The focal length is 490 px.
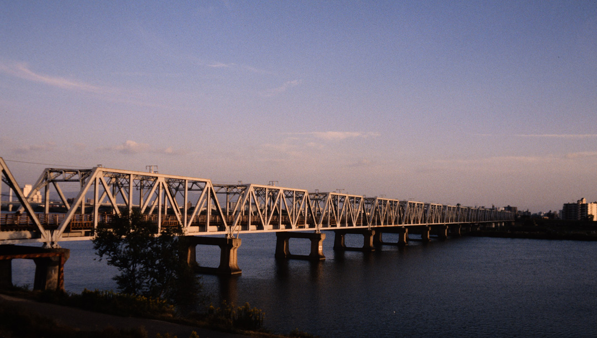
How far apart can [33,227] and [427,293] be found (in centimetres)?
4252

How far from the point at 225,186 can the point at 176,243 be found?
3699 centimetres

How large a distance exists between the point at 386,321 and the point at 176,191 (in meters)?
28.7

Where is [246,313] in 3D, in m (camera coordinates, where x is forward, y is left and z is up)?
(29.81, 3.12, -8.73)

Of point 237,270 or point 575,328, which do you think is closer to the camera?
point 575,328

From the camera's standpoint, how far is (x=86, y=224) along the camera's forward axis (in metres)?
45.1

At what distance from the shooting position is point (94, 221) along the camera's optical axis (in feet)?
138

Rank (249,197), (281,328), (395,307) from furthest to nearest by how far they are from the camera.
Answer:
(249,197)
(395,307)
(281,328)

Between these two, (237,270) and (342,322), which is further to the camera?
(237,270)

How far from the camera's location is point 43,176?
43.9 meters

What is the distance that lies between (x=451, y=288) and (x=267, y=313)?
97.1 ft

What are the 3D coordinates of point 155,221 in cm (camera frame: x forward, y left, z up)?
(6109, 1772, -642)

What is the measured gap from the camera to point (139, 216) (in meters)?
35.6

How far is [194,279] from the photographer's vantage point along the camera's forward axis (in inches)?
1380

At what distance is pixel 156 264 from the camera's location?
113ft

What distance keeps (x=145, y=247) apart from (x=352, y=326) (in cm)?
1823

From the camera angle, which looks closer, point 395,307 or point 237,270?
point 395,307

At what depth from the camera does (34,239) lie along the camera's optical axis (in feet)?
126

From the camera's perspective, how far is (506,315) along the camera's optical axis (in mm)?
47469

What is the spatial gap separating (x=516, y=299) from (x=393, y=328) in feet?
74.2

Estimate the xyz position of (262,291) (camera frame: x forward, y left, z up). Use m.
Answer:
(55.66, 4.01, -13.75)

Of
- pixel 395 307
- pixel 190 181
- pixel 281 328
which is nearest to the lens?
pixel 281 328

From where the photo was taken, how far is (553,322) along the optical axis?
4450 cm
